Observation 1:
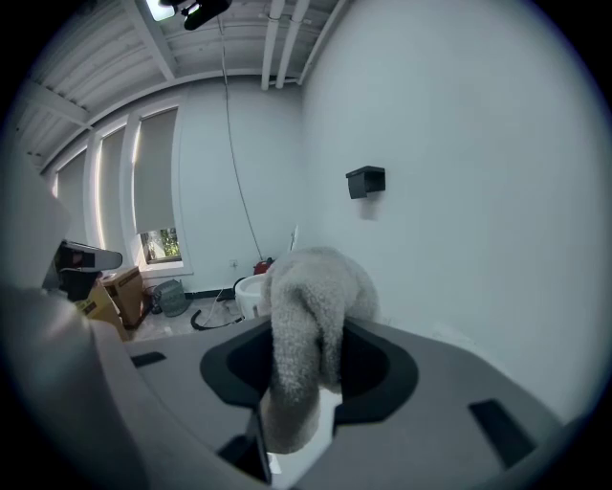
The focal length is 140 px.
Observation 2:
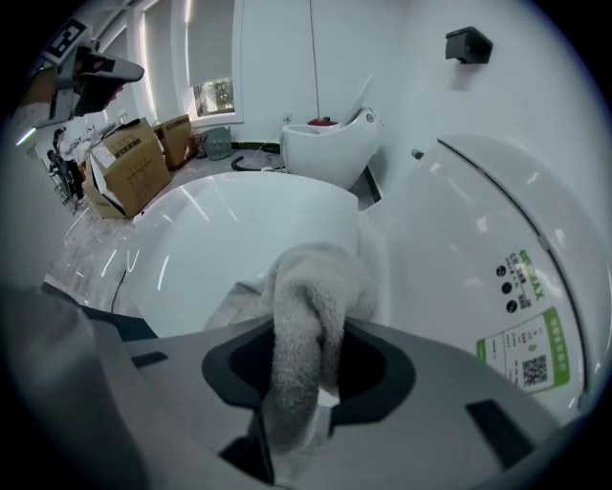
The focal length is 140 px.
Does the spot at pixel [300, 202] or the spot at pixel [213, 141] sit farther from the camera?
the spot at pixel [213, 141]
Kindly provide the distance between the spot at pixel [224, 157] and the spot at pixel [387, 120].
65.0 inches
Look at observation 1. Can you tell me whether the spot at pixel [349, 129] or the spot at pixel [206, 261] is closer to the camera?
the spot at pixel [349, 129]
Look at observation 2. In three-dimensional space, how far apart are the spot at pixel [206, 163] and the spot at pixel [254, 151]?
22.7 inches
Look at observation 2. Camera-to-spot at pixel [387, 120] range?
34.0 inches
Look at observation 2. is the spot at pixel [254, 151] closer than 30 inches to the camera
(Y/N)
N
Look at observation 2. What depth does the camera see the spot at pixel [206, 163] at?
48.6 inches
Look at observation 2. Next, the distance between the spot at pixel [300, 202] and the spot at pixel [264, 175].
5.0 inches
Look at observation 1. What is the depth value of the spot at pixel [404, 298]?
21.4 inches
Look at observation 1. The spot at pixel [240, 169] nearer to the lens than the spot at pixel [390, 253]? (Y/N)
N
